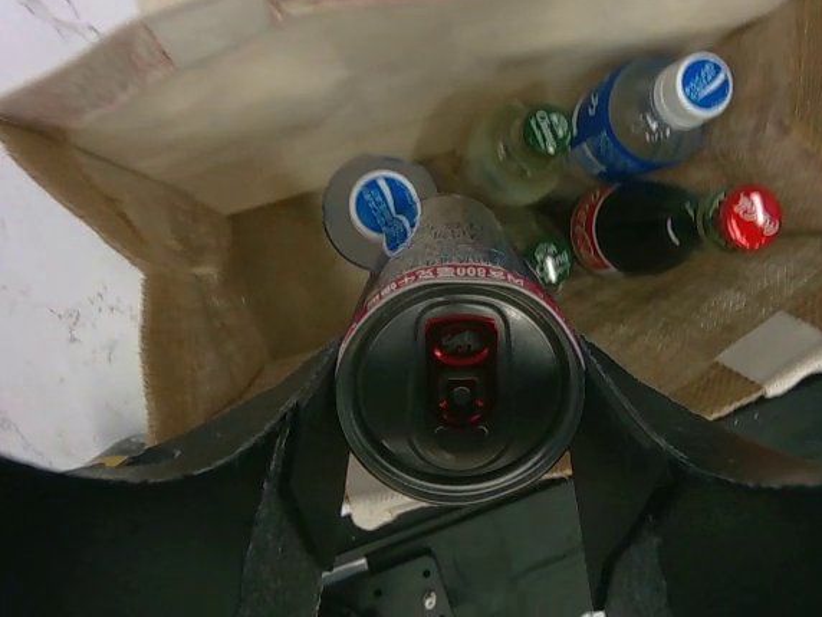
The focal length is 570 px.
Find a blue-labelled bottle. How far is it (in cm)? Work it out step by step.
Pixel: (637, 124)
Endpoints: (633, 62), (665, 165)
Size in pixels = sqrt((665 - 633)^2 + (165 - 62)^2) = 108 px
Actual size: about 5.7 cm
Depth = focal length * actual size / size in pixels = 570 * 5.7 / 108 = 30.1 cm
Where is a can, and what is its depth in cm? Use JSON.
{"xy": [462, 371], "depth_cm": 11.2}
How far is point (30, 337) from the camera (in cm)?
40.4
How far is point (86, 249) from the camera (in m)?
0.41
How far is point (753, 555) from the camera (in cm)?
5.5
